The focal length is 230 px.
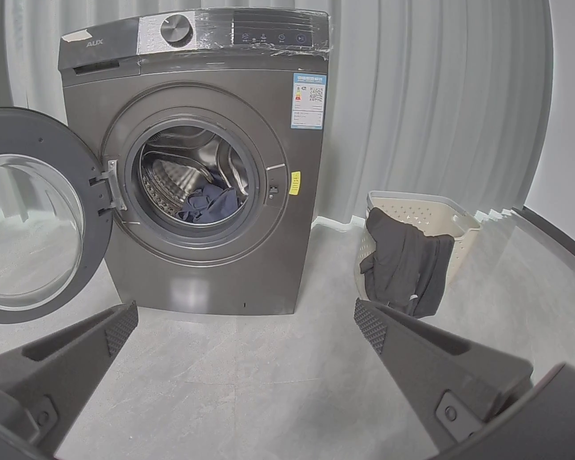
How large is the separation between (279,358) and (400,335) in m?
0.679

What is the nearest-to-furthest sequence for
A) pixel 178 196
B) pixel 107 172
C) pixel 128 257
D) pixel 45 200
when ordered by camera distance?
pixel 45 200 < pixel 107 172 < pixel 128 257 < pixel 178 196

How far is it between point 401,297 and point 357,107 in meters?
0.825

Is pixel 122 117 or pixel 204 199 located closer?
pixel 122 117

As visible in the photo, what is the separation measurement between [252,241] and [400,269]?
0.439 meters

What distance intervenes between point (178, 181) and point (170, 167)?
61mm

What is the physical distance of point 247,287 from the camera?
26.57 inches

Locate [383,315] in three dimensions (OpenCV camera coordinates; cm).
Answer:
(3.8, 3.4, 8.9)

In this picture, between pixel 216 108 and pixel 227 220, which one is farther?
pixel 227 220

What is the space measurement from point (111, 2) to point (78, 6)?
172 mm

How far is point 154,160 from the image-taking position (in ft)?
2.367

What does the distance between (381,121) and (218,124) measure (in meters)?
0.949

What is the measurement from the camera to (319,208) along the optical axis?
4.321ft

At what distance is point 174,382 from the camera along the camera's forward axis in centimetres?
53.6

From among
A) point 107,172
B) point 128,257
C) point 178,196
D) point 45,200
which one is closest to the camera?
point 45,200

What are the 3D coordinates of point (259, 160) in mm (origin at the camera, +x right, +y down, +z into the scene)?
(-59, -149, 484)

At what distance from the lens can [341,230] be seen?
4.257 ft

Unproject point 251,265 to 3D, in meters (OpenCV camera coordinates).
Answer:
(-0.097, 0.098, 0.629)

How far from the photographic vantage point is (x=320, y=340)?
0.728m

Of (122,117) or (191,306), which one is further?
(191,306)

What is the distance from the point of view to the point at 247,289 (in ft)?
2.227

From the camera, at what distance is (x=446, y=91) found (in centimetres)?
102.7

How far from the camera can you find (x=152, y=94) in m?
0.363
